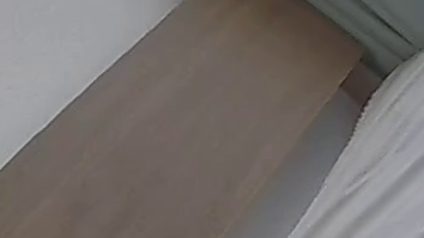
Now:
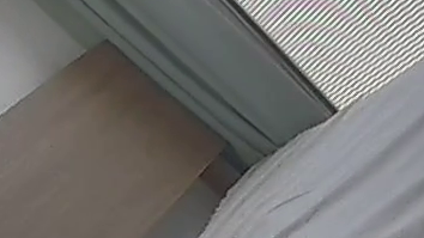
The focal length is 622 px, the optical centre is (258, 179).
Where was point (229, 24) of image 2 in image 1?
out of view
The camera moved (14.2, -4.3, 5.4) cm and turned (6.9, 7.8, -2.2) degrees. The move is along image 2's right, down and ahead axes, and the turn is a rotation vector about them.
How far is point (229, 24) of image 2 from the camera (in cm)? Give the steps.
Same point in image 1: out of view, so can't triangulate
Estimated depth ≈ 128.8 cm
